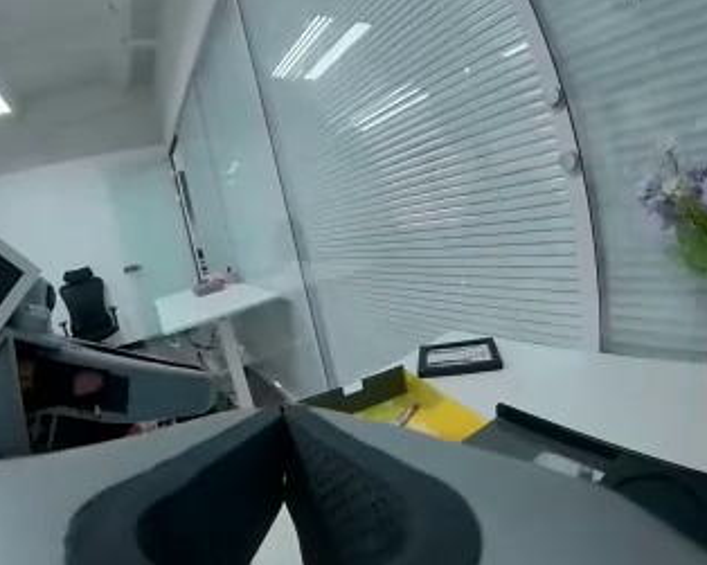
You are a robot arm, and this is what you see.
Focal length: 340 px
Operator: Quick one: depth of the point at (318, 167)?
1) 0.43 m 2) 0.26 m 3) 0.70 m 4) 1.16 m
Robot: 4)
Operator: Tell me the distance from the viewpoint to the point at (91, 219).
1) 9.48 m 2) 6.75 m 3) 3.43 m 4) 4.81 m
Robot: 3)
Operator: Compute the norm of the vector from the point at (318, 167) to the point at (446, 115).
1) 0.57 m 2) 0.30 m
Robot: 1)
